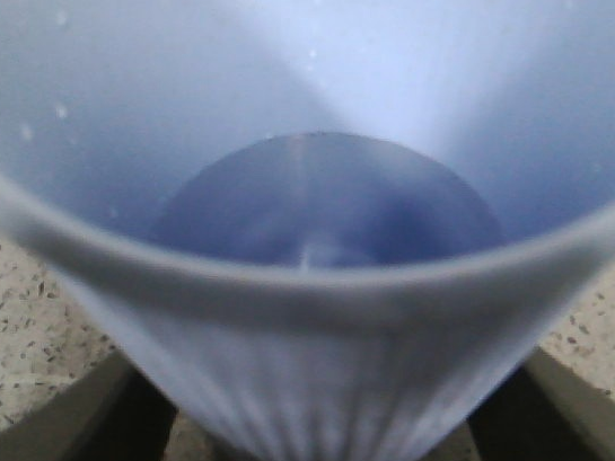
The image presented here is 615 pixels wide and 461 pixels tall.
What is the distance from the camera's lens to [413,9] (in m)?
0.099

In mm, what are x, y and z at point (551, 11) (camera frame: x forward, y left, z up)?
(82, -37, 33)

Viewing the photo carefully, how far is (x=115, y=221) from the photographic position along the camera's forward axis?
0.314 ft

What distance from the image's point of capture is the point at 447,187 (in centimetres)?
12.1

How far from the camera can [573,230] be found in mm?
64

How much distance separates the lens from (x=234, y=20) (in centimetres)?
10.0

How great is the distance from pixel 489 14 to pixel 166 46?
0.055 m

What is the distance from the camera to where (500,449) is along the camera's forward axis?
0.338 feet

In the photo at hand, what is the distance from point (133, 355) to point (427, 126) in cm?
7.1

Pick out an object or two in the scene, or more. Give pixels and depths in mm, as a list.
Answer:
- cup (326, 374): 63 mm

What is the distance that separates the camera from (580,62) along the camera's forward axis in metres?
0.079

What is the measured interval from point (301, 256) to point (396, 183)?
0.092ft

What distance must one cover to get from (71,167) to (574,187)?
0.247 ft

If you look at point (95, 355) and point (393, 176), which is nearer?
point (393, 176)

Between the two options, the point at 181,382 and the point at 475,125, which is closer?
the point at 181,382

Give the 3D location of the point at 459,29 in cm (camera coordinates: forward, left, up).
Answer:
(9.6, -2.7, 3.6)

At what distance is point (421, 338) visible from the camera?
0.060m

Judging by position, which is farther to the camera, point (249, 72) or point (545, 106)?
point (249, 72)
